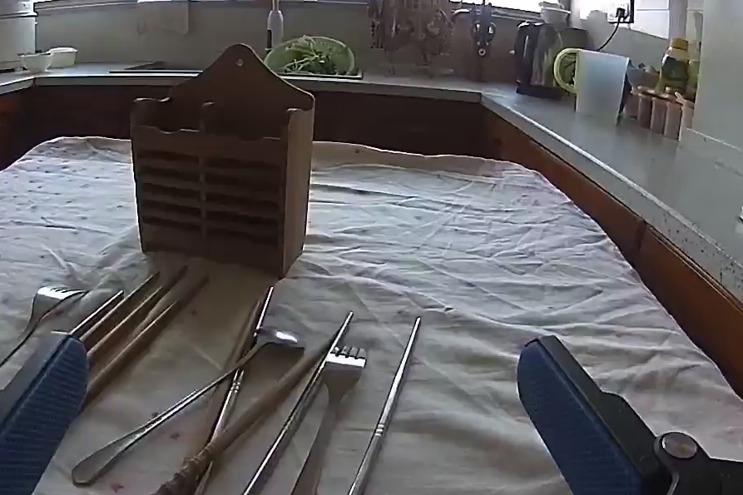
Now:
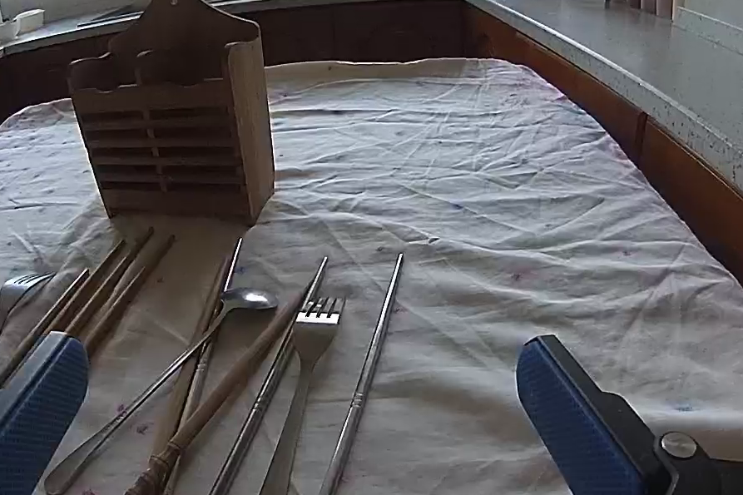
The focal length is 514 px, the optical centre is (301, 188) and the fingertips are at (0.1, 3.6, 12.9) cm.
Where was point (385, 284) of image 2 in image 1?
[404, 341]
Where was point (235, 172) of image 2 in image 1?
[275, 227]
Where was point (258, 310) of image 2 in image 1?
[289, 348]
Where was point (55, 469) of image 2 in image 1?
[82, 461]
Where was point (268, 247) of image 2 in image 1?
[296, 298]
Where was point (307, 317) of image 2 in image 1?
[336, 358]
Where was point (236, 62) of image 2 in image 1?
[294, 127]
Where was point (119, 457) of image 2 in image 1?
[150, 458]
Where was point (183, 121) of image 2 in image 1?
[235, 172]
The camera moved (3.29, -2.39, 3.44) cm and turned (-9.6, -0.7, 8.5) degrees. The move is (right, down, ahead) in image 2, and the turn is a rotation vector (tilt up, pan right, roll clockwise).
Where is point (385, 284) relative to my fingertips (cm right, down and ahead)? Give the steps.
Same point in image 1: (404, 341)
Lens distortion: too large to triangulate
Estimated depth ≈ 31.3 cm
Right of the camera ≈ 5.2 cm
Down from the camera ≈ 6.0 cm
From the fingertips = (right, down, depth) - fingertips = (5.2, 6.0, 31.3) - (0.1, 3.6, 12.9) = (5.1, 2.4, 18.4) cm
Between the fingers? no
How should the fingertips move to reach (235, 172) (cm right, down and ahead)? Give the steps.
Same point in image 1: (275, 227)
Lens distortion: small
Without the rotation = (275, 227) rotated by (9.6, 0.7, -8.5) degrees = (281, 144)
Disparity in x = 281 - 235 = 46 px
Pixels from centre = 281 - 301 = -20 px
Depth = (focal length · move right - pixels from centre · move ahead) / disparity = (514 · 3.29 - (-20) · 3.44) / 46 = (1691.06 - (-68.8)) / 46 = 1759.86 / 46 = 38.3 cm
Right of the camera = (x - centre x) · depth / focal length = (235 - 301) · 38.3 / 514 = -4.9 cm
Down from the camera = (y - centre y) · depth / focal length = (172 - 188) · 38.3 / 514 = -1.2 cm
From the fingertips = (right, down, depth) - fingertips = (-4.9, -1.2, 38.3) - (0.1, 3.6, 12.9) = (-5.0, -4.8, 25.4) cm
Between the fingers? no
